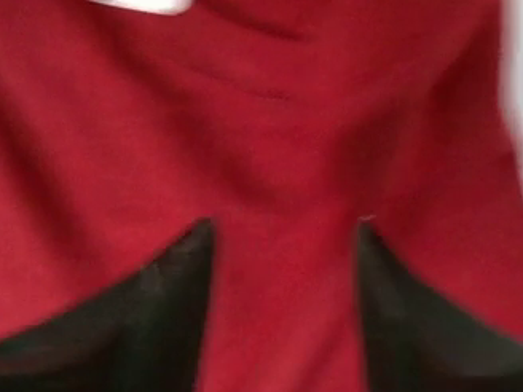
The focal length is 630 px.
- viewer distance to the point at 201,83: 197 millimeters
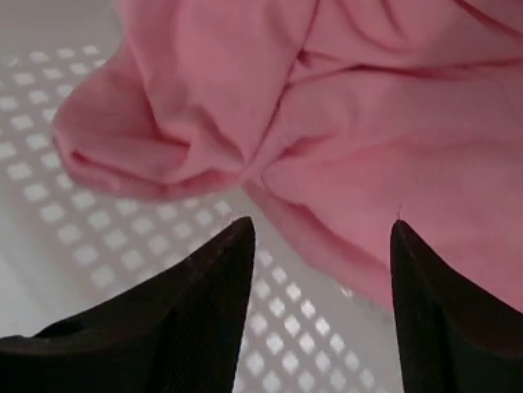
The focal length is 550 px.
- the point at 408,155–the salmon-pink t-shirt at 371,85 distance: 34 millimeters
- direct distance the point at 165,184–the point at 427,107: 111 millimeters
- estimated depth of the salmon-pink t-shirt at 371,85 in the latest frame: 203 millimeters
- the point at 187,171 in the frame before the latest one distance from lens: 215 millimeters
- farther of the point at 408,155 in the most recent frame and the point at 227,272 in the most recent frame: the point at 408,155 in the most recent frame
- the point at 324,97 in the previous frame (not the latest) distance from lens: 176 millimeters
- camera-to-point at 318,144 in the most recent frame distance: 223 millimeters
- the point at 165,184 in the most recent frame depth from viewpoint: 232 millimeters
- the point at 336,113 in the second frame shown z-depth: 212 millimeters
